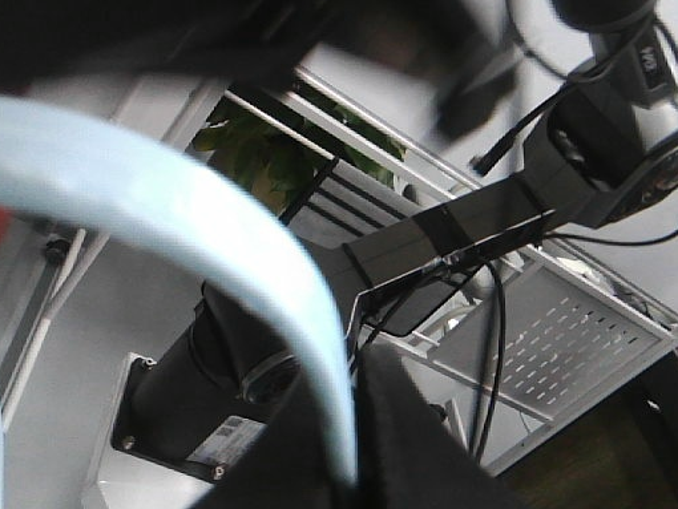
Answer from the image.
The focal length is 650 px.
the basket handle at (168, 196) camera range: 0.08 metres
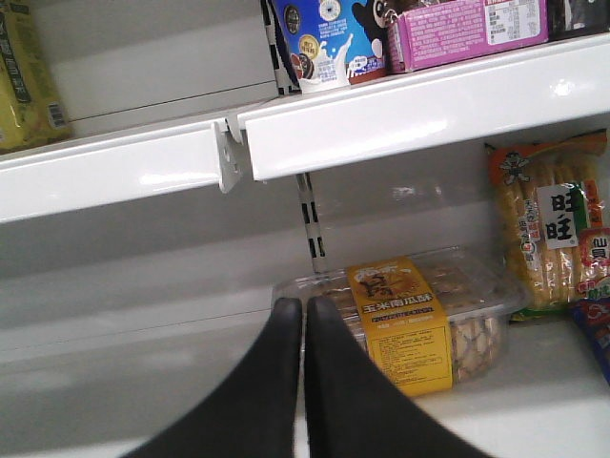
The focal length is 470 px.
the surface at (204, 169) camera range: 0.25 metres
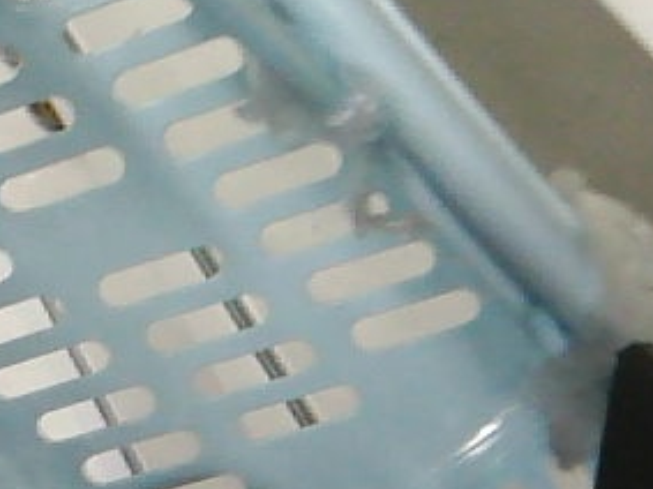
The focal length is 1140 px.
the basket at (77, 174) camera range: 0.30 metres
